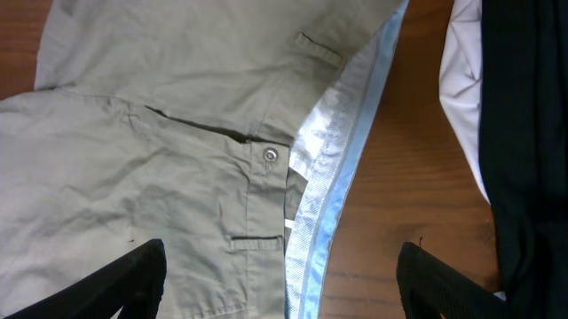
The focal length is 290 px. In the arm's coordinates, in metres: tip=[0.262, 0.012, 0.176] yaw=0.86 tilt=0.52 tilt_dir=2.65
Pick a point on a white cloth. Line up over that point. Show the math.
White cloth: at (460, 70)
Going straight down, the gripper lands at: (306, 210)
Error right in the picture: about 0.141 m
Error up in the picture: about 0.128 m
Picture right, in the arm's axes = (cos(yaw), sin(yaw)) = (cos(0.86), sin(0.86)) = (0.652, 0.758)
Picture up, in the arm's axes = (-sin(yaw), cos(yaw)) = (-0.758, 0.652)
Move = error right * picture right + error up * picture up = 0.141 * (0.652, 0.758) + 0.128 * (-0.758, 0.652) = (-0.005, 0.190) m
New position = tip + move = (0.262, 0.012) + (-0.005, 0.190) = (0.257, 0.202) m
Length of the move = sqrt((-0.005)^2 + 0.190^2) = 0.190 m
Lined up before the move (within 0.02 m)? 0.190 >= 0.02, so no
